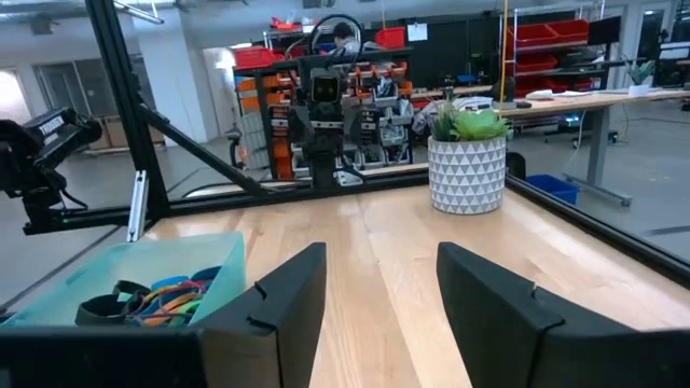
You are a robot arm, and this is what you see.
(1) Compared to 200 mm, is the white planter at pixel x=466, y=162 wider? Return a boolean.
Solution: False
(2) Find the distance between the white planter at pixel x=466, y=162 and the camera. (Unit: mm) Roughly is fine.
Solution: 562 mm or so.
